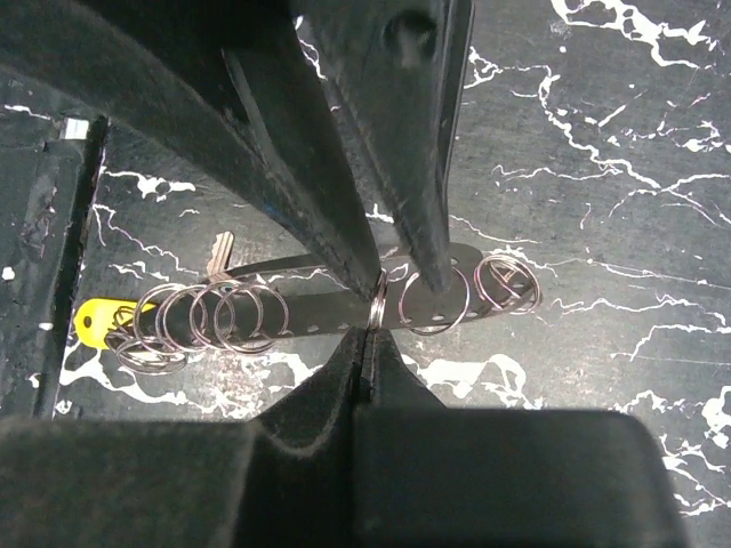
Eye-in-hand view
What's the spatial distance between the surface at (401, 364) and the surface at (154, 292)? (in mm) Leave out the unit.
160

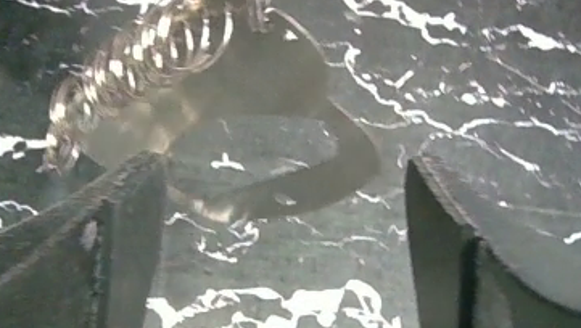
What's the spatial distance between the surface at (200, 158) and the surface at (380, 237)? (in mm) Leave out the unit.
105

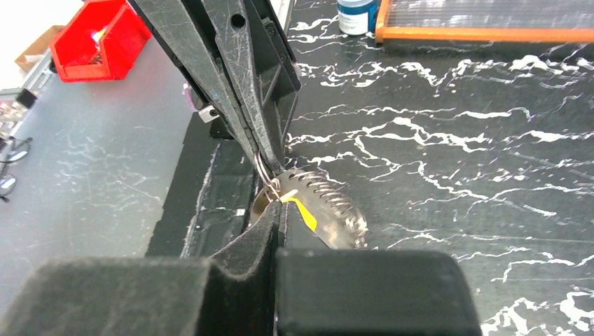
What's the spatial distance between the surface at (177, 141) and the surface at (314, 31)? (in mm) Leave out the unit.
304

